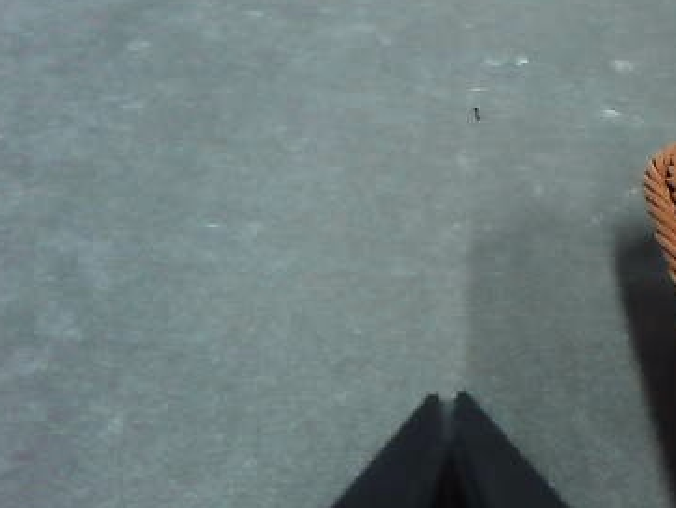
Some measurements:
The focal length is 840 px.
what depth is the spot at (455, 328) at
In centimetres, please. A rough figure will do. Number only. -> 32
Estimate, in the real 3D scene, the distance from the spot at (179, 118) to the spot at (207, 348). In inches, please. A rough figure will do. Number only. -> 7
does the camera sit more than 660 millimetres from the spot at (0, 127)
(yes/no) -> No
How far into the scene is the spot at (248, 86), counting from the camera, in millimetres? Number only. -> 502
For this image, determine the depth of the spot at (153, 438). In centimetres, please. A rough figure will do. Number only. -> 29
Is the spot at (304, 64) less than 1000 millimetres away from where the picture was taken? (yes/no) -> Yes
